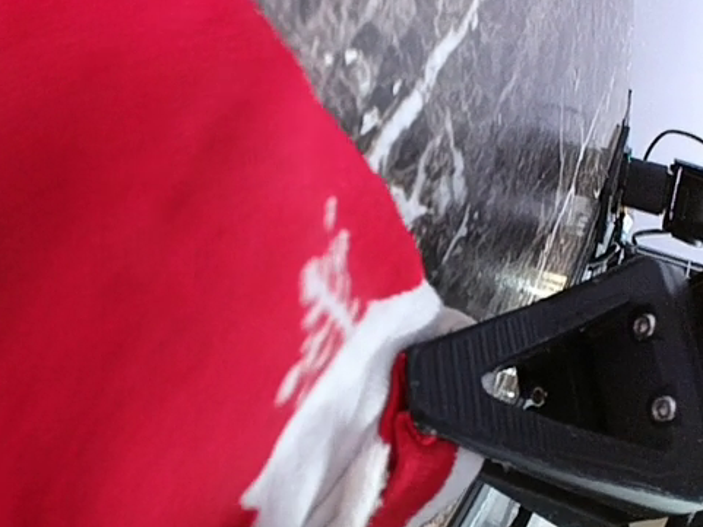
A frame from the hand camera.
Compared with the point at [504, 510], is the point at [689, 63] closer to the camera? Return a boolean.

false

Where along the depth axis is the point at [221, 482], counting from the camera?

0.058 m

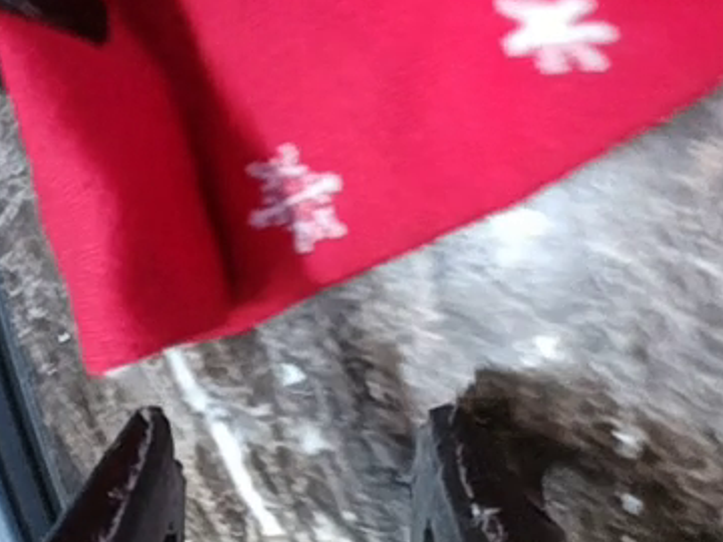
Compared with the point at [246, 115], is the point at [171, 414] closer to the camera? Return a boolean.

false

Where along the depth axis is the point at [527, 386], counting from the camera?

0.086 m

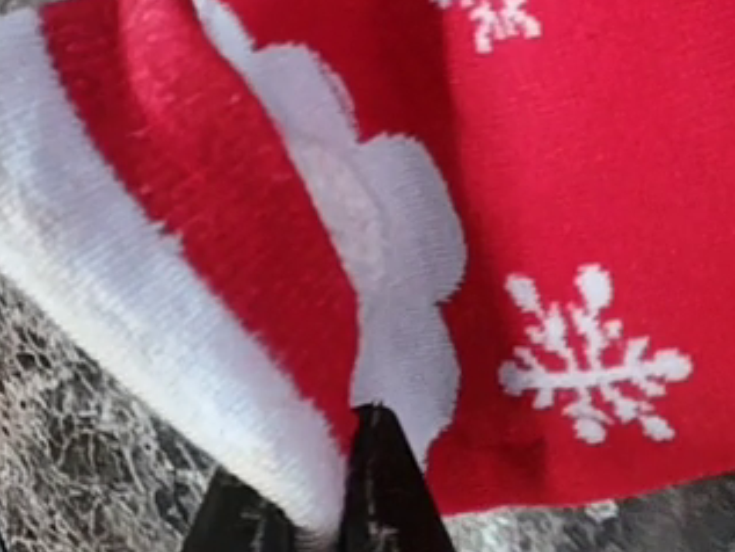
Compared with the point at [541, 307], is the point at [369, 444] closer to the camera? Return a boolean.

true

Where along the depth axis is the point at [121, 458], counting from the camera?

0.143 m

